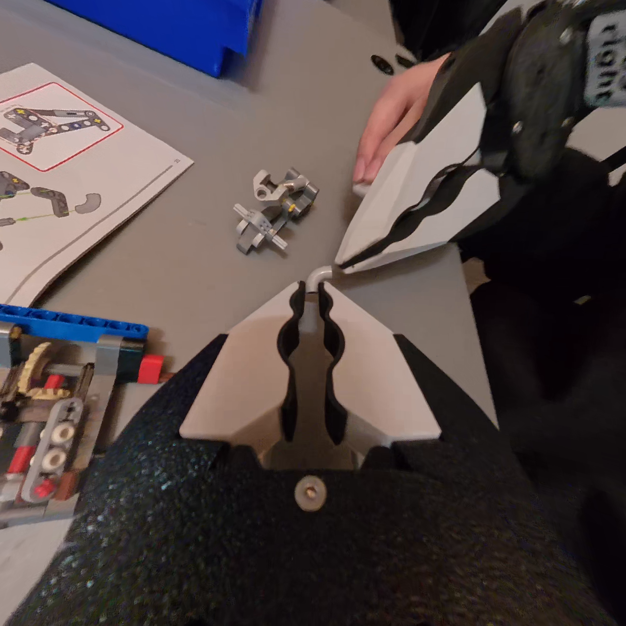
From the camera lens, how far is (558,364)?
0.681 ft

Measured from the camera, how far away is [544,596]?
0.128 ft

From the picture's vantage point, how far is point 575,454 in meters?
0.177

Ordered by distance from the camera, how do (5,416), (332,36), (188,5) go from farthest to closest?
1. (332,36)
2. (188,5)
3. (5,416)

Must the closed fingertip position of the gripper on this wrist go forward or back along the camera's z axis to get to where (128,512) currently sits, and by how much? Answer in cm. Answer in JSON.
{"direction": "back", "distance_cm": 10.2}

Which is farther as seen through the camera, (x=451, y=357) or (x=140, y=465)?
(x=451, y=357)

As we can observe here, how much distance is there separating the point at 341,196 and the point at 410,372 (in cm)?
18.1

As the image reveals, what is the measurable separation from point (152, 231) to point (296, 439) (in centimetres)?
14.3

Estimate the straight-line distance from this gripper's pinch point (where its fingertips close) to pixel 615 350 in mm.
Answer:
219

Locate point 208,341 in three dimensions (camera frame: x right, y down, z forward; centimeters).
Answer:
(-5.7, 1.6, 14.2)

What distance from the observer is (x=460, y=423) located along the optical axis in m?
0.067

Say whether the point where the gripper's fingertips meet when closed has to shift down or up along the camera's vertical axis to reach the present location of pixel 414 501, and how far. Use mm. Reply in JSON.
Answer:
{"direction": "down", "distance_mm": 50}

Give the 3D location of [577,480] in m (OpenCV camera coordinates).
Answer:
(0.172, 0.109, 0.171)

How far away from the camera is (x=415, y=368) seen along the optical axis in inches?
3.26

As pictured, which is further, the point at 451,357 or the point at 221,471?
the point at 451,357

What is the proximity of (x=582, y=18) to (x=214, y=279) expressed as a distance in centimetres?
22.4

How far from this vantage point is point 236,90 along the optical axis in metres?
0.218

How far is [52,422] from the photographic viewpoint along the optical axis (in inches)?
3.56

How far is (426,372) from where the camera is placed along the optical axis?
3.22 inches

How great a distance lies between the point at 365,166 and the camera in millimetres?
163

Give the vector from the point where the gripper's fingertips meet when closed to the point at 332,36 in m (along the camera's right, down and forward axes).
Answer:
(0.023, -0.312, 0.157)

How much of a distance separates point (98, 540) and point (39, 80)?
24.5 centimetres

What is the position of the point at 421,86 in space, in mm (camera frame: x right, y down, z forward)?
(62, -130, 151)

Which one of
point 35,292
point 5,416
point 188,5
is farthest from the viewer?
point 188,5

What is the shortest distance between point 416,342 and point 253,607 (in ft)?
0.591

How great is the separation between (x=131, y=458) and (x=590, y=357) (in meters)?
0.278

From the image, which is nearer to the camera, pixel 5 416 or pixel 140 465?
pixel 140 465
